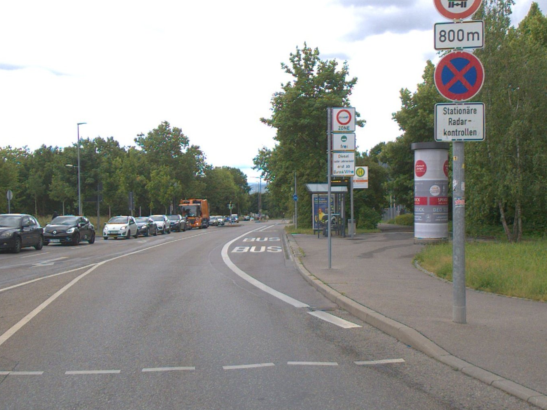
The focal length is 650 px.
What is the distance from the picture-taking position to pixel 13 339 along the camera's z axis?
7930 mm

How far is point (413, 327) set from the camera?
7872mm

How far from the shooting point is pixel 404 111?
43.9 m

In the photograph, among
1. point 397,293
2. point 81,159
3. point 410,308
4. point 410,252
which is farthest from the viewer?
point 81,159

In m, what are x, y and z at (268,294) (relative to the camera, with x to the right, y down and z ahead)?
(-0.09, 1.58, 12.00)

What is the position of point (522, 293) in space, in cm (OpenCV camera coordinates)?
(440, 149, 1154)

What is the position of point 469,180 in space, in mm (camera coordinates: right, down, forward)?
(7101, -852, 23679)

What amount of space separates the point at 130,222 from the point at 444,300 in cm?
3371

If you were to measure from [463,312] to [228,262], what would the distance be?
11.7 metres

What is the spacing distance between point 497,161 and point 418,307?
1488cm

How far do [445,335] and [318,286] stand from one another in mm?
5765

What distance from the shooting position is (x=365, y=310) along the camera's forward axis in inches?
367

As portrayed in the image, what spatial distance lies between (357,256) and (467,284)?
7642 mm

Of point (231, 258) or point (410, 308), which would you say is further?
point (231, 258)

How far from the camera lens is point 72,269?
56.8 feet

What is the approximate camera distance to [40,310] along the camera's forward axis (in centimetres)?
1023

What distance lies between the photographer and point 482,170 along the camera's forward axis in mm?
23413

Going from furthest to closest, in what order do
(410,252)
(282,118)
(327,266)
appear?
(282,118), (410,252), (327,266)

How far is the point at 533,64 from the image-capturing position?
22.0m

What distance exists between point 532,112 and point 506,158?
1.71 meters

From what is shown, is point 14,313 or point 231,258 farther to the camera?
point 231,258

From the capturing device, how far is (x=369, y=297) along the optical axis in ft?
35.2

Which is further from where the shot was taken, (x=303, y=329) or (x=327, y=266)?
(x=327, y=266)
